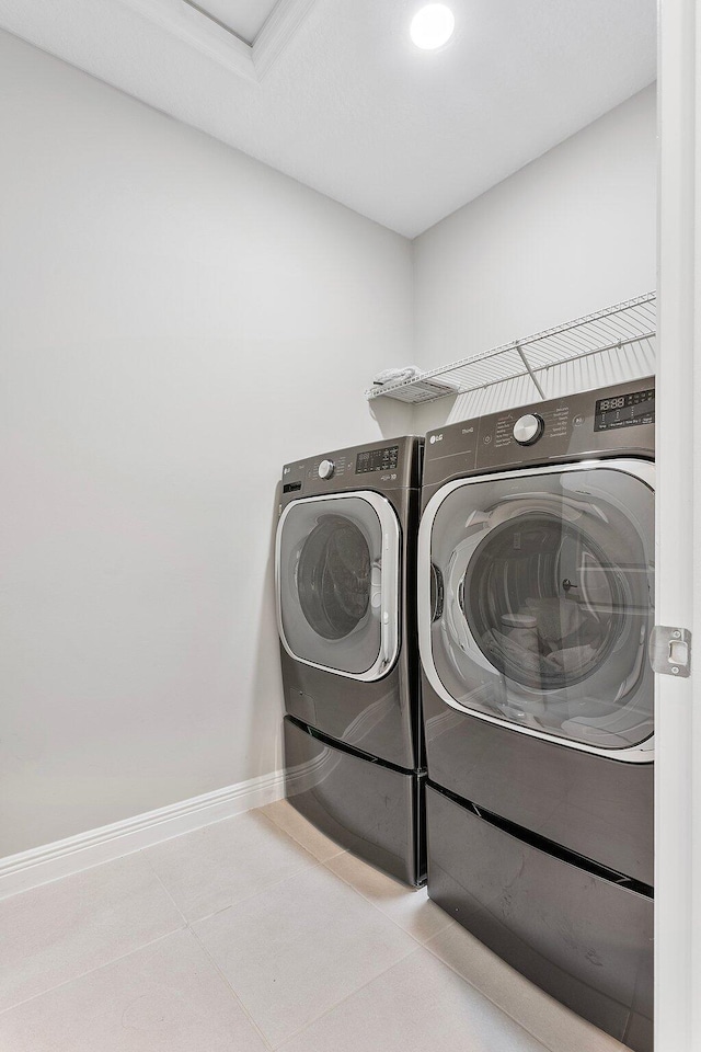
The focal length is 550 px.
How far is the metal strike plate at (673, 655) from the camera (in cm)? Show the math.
Edge pixels: (670, 626), (670, 676)
Actual span ~ 6.3 cm
Span in the image = 676 - 626 = 50 px
Distance = focal length * actual span / span in the image = 550 * 6.3 / 50 = 69.3 cm
